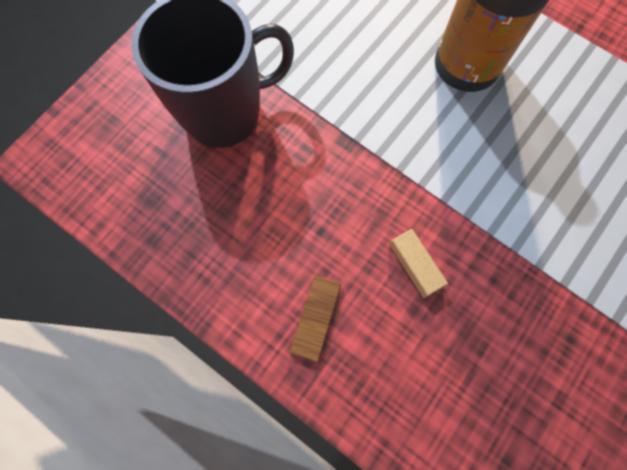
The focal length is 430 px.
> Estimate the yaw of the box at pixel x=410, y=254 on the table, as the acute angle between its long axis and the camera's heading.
28 degrees
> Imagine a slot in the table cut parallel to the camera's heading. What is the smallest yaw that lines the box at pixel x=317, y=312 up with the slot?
19 degrees
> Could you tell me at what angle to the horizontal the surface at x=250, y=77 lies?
89 degrees
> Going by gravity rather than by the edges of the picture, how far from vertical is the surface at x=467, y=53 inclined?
0 degrees
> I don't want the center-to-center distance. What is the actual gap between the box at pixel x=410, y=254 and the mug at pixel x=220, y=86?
16 cm
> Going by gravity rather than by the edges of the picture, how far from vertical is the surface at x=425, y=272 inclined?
90 degrees
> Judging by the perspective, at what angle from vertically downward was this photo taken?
15 degrees
